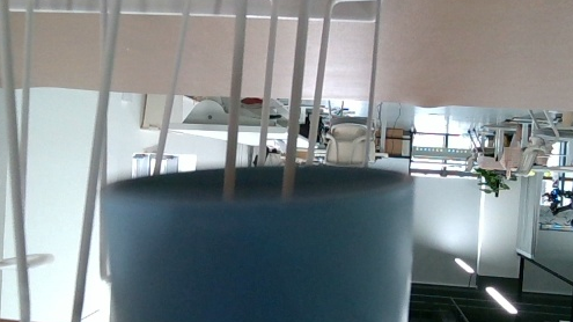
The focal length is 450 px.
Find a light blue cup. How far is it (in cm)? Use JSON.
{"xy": [261, 305], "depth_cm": 9.3}
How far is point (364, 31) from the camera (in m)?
0.289
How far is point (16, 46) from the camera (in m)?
0.377
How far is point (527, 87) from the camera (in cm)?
44.9
